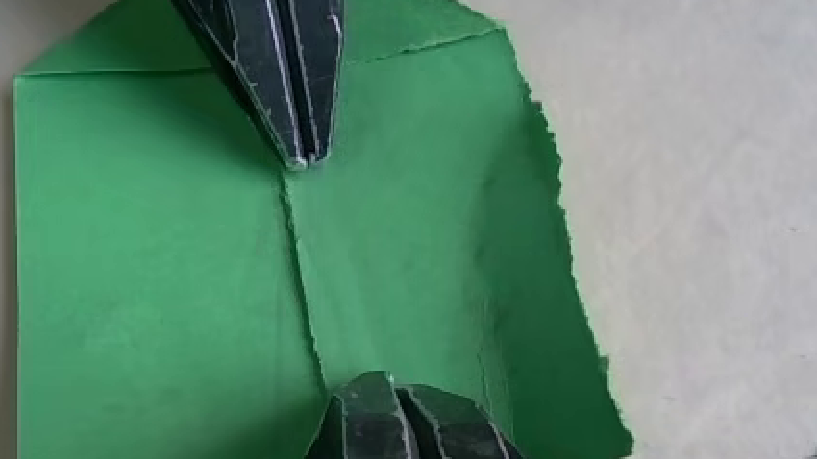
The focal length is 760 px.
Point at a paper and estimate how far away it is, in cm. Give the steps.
Position in the image: (204, 287)
Endpoints: (20, 285), (556, 195)
Size in pixels = √((556 − 20)² + (285 − 195)²) = 544 px
True size ≈ 8.4 cm
Distance from the camera = focal length × true size / size in pixels = 760 × 8.4 / 544 = 11.7 cm
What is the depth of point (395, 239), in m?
0.117
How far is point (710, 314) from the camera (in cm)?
11.4
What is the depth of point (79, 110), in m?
0.126
